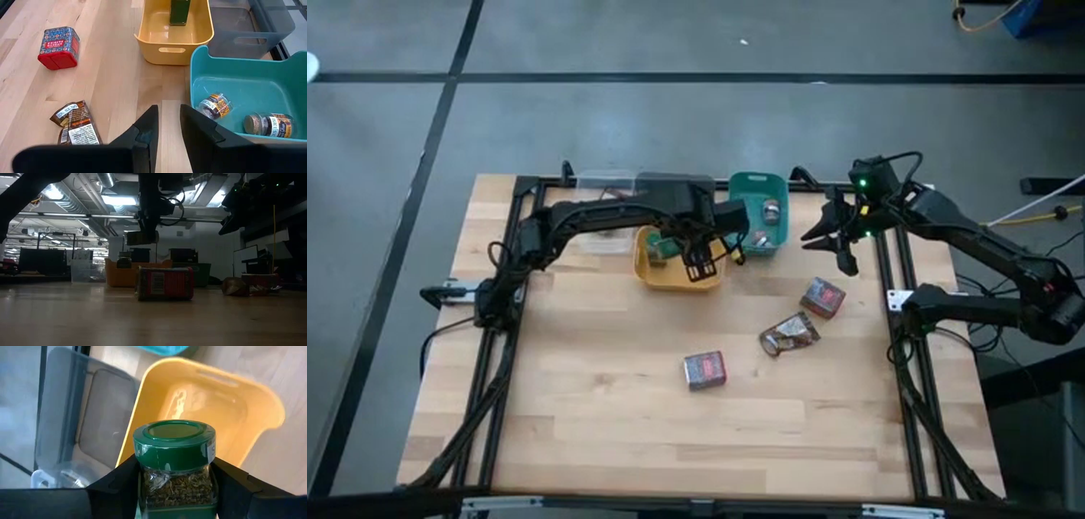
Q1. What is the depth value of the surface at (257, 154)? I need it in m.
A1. 0.039

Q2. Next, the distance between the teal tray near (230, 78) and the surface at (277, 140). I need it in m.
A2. 0.148

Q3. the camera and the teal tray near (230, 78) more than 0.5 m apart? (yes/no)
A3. No.

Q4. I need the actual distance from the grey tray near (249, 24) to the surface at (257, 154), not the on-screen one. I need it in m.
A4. 0.456

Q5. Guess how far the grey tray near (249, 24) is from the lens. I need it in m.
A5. 0.395

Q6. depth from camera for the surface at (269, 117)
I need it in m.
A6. 0.235

